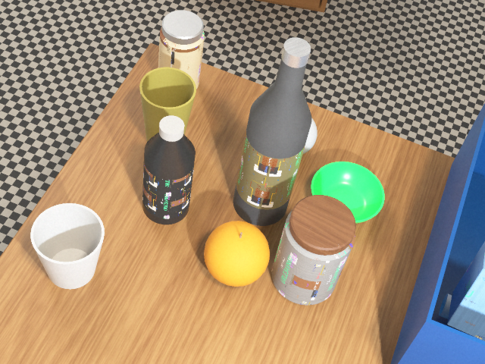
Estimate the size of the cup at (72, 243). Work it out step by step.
Real size ≈ 10.2 cm
Opposite edges: (54, 206), (90, 279)
Size in pixels = sqrt((90 - 54)^2 + (279 - 206)^2) = 81 px
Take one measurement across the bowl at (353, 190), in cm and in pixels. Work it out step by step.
Real size ≈ 10.2 cm
Opposite edges: (319, 169), (381, 208)
Size in pixels = sqrt((381 - 319)^2 + (208 - 169)^2) = 73 px
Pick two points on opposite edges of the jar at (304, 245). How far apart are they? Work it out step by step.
Real size ≈ 8.2 cm
Opposite edges: (281, 236), (345, 263)
Size in pixels = sqrt((345 - 281)^2 + (263 - 236)^2) = 69 px
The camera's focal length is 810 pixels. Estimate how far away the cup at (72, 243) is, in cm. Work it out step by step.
Distance = focal length * real size / size in pixels = 810 * 10.2 / 81 = 102.0 cm
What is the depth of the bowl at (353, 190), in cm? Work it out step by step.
Distance = focal length * real size / size in pixels = 810 * 10.2 / 73 = 113.2 cm
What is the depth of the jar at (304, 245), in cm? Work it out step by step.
Distance = focal length * real size / size in pixels = 810 * 8.2 / 69 = 96.3 cm
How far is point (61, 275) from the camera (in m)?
0.97
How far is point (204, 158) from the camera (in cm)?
116.3
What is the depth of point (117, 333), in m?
0.99
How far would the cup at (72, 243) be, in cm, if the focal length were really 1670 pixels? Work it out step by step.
Distance = focal length * real size / size in pixels = 1670 * 10.2 / 81 = 210.3 cm
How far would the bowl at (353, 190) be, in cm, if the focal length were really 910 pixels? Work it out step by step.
Distance = focal length * real size / size in pixels = 910 * 10.2 / 73 = 127.2 cm
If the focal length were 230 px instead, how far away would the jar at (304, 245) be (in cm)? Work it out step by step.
Distance = focal length * real size / size in pixels = 230 * 8.2 / 69 = 27.3 cm
